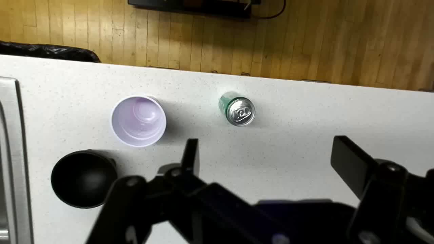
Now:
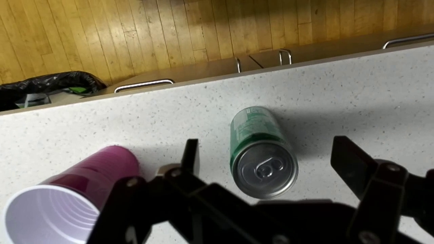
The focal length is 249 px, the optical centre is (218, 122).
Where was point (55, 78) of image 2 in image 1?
[64, 49]
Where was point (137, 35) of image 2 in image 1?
[123, 34]
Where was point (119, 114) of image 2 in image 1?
[160, 79]
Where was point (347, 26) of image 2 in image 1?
[284, 73]
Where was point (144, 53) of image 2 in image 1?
[125, 51]
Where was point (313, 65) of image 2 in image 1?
[265, 78]
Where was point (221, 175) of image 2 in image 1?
[207, 127]
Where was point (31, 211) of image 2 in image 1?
[117, 113]
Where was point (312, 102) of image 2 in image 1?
[261, 97]
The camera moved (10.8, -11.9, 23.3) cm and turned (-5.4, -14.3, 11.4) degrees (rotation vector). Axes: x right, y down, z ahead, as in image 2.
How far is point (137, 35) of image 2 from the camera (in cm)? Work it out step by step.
Same point in image 1: (123, 34)
Lens distortion: small
With the camera's turn undone = (123, 34) rotated by (5.4, 14.3, -11.4) degrees = (170, 28)
Disparity in x = 170 − 137 = 33 px
Pixels from centre = 170 − 218 = -48 px
Depth = (focal length × move right − pixels from centre × move ahead) ÷ disparity = (249 × 10.8 − (-48) × 23.3) ÷ 33 = (2689.2 − (-1118.4)) ÷ 33 = 3807.6 ÷ 33 = 115.4 cm
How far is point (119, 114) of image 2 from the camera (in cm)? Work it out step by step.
Same point in image 1: (160, 79)
Lens distortion: small
With the camera's turn undone = (160, 79) rotated by (5.4, 14.3, -11.4) degrees = (213, 62)
Disparity in x = 213 − 119 = 94 px
Pixels from centre = 213 − 218 = -5 px
Depth = (focal length × move right − pixels from centre × move ahead) ÷ disparity = (249 × 10.8 − (-5) × 23.3) ÷ 94 = (2689.2 − (-116.5)) ÷ 94 = 2805.7 ÷ 94 = 29.8 cm
